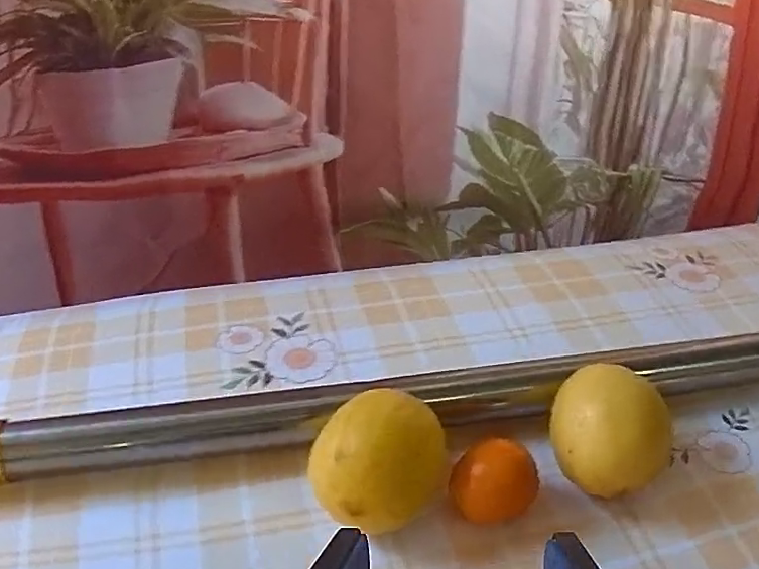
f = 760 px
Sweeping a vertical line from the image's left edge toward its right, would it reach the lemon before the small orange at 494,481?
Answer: Yes
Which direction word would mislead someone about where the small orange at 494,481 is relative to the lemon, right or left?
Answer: Left
